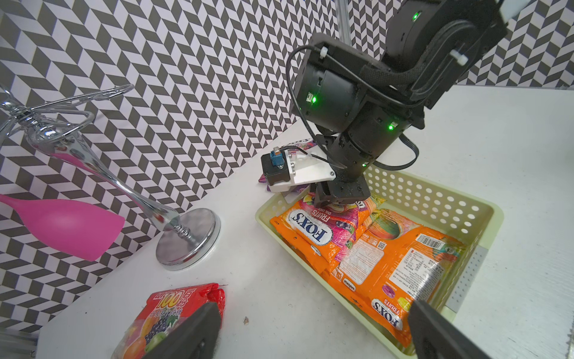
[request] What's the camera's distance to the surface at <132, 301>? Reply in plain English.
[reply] Along the camera's viewing axis, the surface at <132, 301> is 42.0 cm out.
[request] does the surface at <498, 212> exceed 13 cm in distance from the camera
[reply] yep
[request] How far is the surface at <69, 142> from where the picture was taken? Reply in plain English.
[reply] The surface at <69, 142> lies at roughly 30.5 cm from the camera.
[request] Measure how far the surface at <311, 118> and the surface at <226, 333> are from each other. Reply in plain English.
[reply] From the surface at <311, 118> to the surface at <226, 333> it is 33.5 cm.
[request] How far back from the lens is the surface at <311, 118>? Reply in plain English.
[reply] The depth at the surface at <311, 118> is 21.1 cm.
